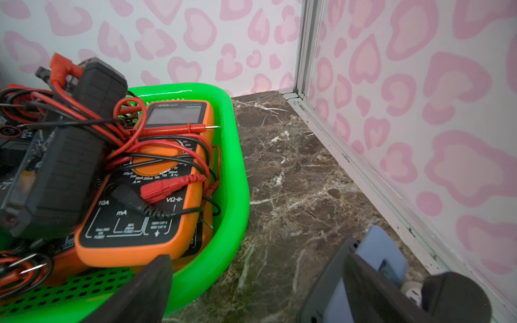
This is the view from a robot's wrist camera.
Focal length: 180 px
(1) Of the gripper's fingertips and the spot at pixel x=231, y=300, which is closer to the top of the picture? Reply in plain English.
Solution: The gripper's fingertips are nearer the top of the picture than the spot at pixel x=231, y=300.
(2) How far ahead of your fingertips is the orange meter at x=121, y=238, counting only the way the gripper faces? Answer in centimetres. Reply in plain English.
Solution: Looking down the gripper's axis, the fingertips are behind the orange meter at x=121, y=238 by 2.1 cm.
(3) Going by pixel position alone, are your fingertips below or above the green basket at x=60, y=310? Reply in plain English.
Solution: The fingertips appear above the green basket at x=60, y=310 in the image.
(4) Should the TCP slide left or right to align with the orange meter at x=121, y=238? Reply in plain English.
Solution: Relative to the gripper, the orange meter at x=121, y=238 is on the left.
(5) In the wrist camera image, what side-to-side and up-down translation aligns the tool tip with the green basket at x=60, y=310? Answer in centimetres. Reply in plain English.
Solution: To line the gripper up with the green basket, it should move 10.0 cm to the left and 1.6 cm down.
